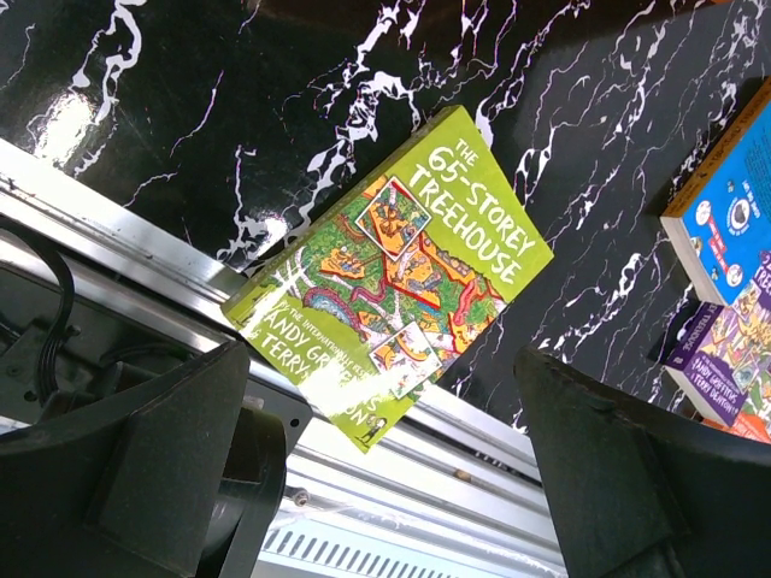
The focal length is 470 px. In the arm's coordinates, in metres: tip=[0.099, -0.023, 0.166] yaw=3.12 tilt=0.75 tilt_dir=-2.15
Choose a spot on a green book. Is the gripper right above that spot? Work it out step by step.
Green book: at (392, 283)
Where the gripper would land: (277, 271)
Error right in the image ≈ 0.072 m
Error up in the image ≈ -0.012 m
Image right, in the arm's axes = (cos(yaw), sin(yaw)) = (cos(3.12), sin(3.12)) = (-1.000, 0.022)
Image up, in the arm's axes = (-sin(yaw), cos(yaw)) = (-0.022, -1.000)
Move = error right · image right + error up · image up = 0.072 · (-1.000, 0.022) + (-0.012) · (-0.022, -1.000) = (-0.072, 0.014) m
Target = tip + move = (0.099, -0.023) + (-0.072, 0.014) = (0.027, -0.009) m
Distance to move = √((-0.072)² + 0.014²) = 0.073 m
Lined up (within 0.02 m)? 0.073 ≥ 0.02, so no
